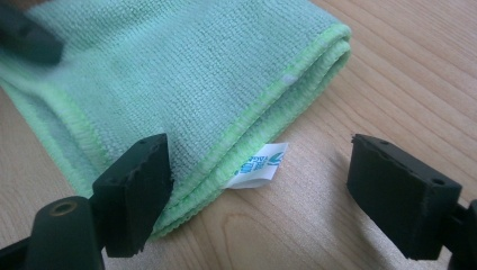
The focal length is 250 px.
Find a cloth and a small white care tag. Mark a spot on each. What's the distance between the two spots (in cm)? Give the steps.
Cloth: at (206, 70), depth ≈ 9.7 cm
Small white care tag: at (253, 174), depth ≈ 8.7 cm
Offset across the image ≈ 4.4 cm
Depth offset = 9.7 − 8.7 = 1.0 cm
Straight-line distance = √(offset across the image² + depth offset²) = √(4.4² + 1.0²) = 4.5 cm
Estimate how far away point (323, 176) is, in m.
0.106
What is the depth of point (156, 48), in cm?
10.6
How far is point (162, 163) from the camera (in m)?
0.081
